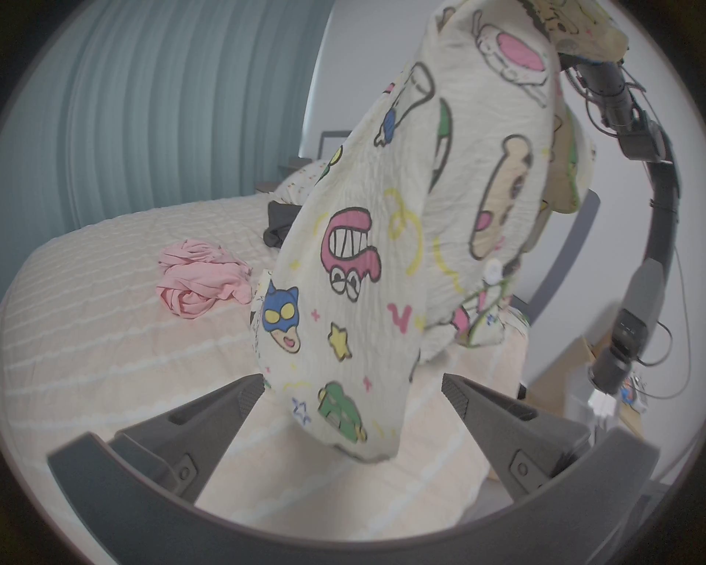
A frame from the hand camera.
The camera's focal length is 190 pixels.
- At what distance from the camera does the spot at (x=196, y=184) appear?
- Roughly 95.1 cm.
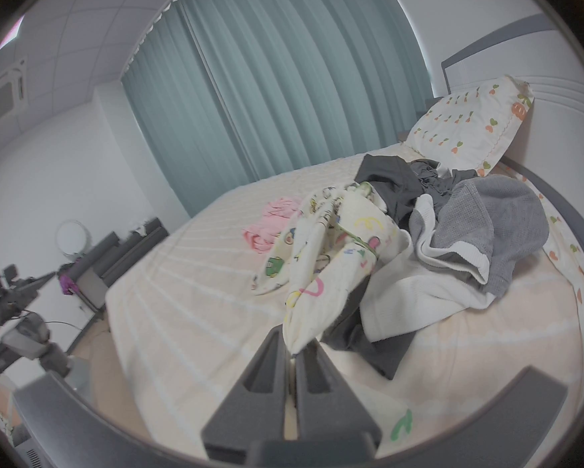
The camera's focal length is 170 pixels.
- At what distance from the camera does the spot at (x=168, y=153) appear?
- Roughly 194.2 cm.
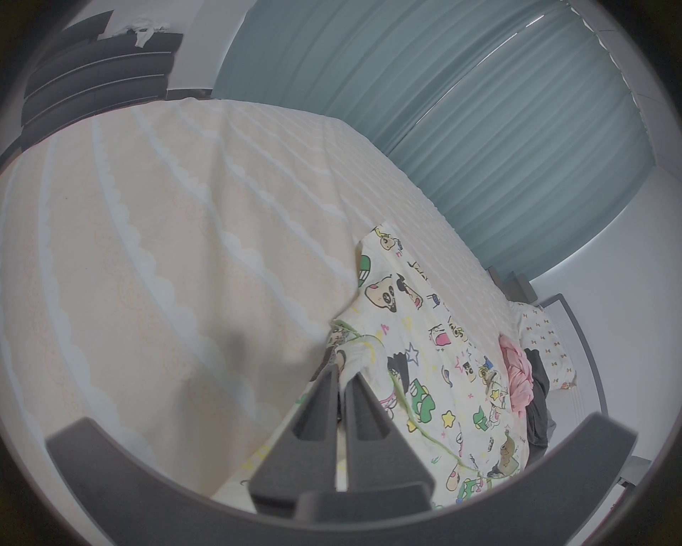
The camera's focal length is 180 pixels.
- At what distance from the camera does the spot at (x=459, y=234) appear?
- Roughly 124.9 cm.
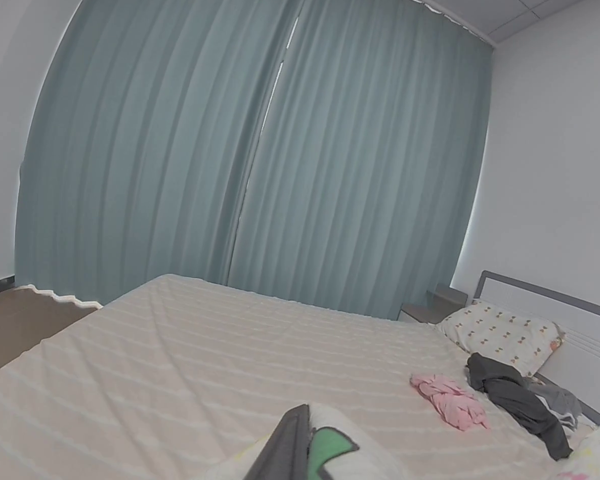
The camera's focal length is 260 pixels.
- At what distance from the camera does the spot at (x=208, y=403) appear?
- Roughly 48.5 cm.
